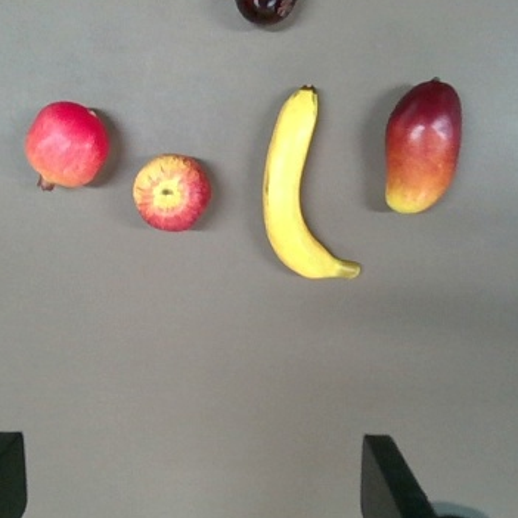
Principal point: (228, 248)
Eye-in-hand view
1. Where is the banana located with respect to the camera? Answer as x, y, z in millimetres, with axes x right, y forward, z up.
[60, 554, 10]
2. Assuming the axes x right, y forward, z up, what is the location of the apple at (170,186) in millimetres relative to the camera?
[-54, 526, 57]
